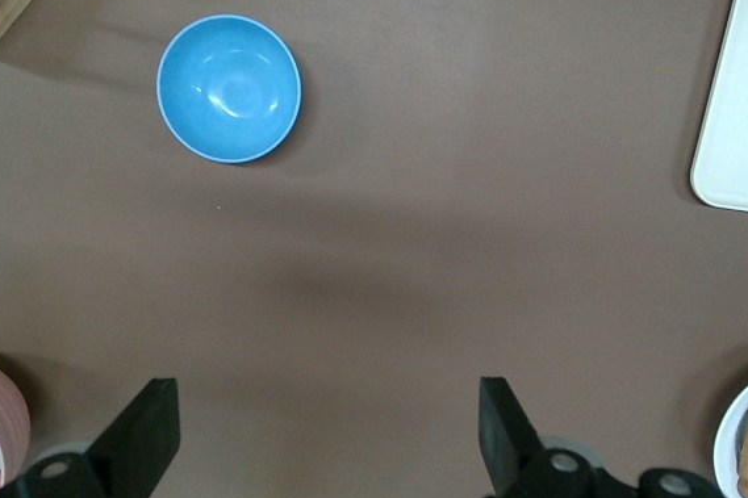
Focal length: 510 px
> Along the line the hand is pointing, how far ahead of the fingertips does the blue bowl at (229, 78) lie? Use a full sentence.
For the fingertips to be even with the blue bowl at (229, 78), the arm must advance 35.4 centimeters.
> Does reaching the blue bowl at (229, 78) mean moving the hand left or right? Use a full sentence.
Relative to the end effector, the blue bowl at (229, 78) falls on the left.
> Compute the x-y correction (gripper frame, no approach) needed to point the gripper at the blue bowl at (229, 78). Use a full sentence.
To line the gripper up with the blue bowl at (229, 78) in its own frame, it should move 12.3 centimeters left and 14.8 centimeters up.
